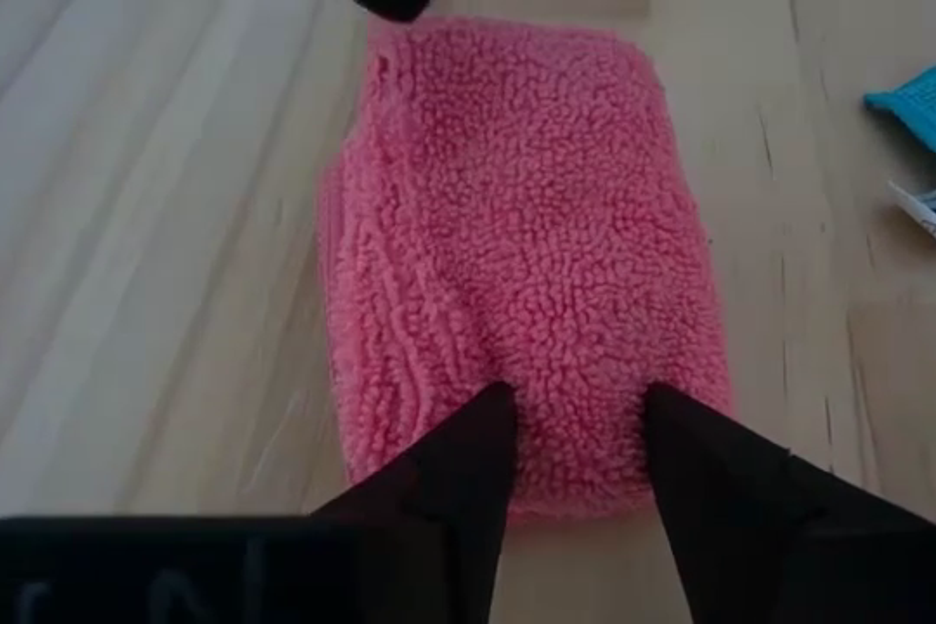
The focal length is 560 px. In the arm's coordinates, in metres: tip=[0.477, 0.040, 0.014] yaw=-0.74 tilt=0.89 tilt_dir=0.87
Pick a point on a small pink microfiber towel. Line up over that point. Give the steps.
Small pink microfiber towel: at (517, 266)
Going straight down, the gripper lands at: (589, 414)
Gap right in the picture ≈ -0.013 m
Gap up in the picture ≈ 0.025 m
Picture right, in the arm's axes = (cos(yaw), sin(yaw)) = (cos(-0.74), sin(-0.74)) = (0.738, -0.674)
Picture up, in the arm's axes = (-sin(yaw), cos(yaw)) = (0.674, 0.738)
Move = gap right · picture right + gap up · picture up = -0.013 · (0.738, -0.674) + 0.025 · (0.674, 0.738) = (0.007, 0.027) m
New position = tip + move = (0.477, 0.040) + (0.007, 0.027) = (0.484, 0.067) m
Length of the move = √(0.007² + 0.027²) = 0.028 m
Already lined up (within 0.02 m)? 0.028 ≥ 0.02, so no
